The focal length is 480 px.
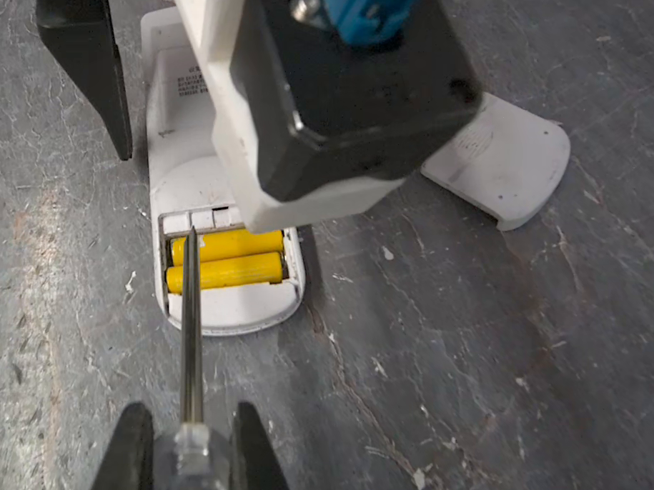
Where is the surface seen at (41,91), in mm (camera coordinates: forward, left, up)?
(205, 140, 70)

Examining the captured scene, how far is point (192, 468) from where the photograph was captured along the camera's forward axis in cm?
7.8

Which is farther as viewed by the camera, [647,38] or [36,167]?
[647,38]

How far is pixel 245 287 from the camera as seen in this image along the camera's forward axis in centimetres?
18.0

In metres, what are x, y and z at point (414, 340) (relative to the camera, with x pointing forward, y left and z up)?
(0.200, -0.029, -0.031)

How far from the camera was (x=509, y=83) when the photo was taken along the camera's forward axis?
243 mm

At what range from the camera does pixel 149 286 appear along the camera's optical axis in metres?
0.187

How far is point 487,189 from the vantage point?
0.706ft

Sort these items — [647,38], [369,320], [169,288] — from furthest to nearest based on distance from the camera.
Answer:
[647,38]
[369,320]
[169,288]

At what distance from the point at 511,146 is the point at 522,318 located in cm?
6.5

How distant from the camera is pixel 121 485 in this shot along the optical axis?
66 millimetres

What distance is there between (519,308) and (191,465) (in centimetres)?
15.9

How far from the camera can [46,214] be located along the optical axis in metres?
0.188

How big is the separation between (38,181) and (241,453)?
0.562 feet

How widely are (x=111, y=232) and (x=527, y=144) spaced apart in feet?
0.578

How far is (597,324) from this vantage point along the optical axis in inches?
8.39

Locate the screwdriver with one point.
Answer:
(191, 334)
